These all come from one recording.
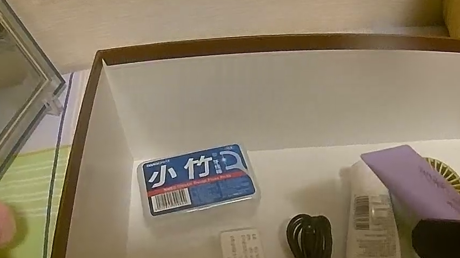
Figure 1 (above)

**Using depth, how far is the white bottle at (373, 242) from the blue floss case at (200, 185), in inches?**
Around 5.2 in.

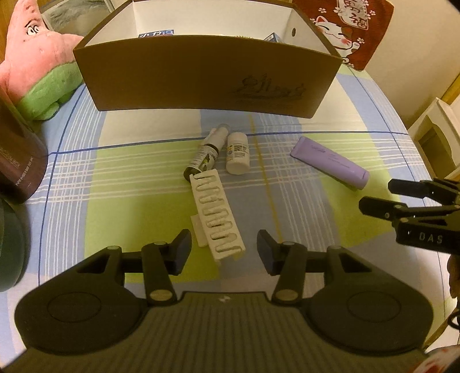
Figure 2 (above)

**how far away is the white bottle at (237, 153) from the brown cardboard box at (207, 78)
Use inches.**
Around 4.1 in.

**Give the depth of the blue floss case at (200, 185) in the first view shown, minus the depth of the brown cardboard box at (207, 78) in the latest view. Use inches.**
1.7 in.

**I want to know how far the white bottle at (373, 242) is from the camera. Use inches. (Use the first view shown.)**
Around 10.3 in.

